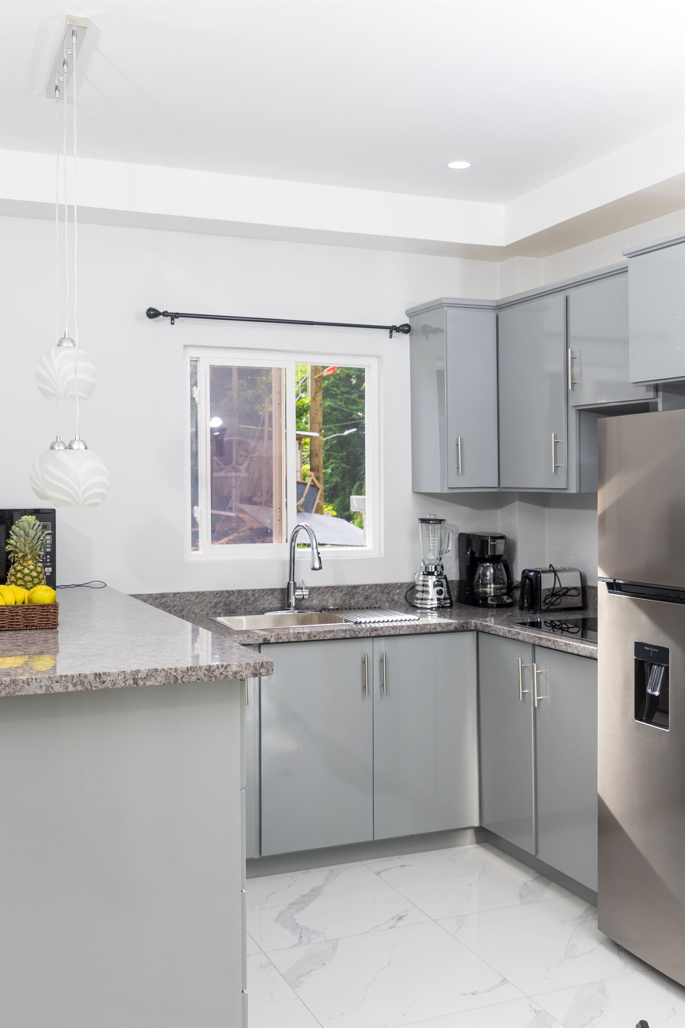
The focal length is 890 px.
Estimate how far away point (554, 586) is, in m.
3.71
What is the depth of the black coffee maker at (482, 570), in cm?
395.7
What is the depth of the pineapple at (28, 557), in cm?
248.0
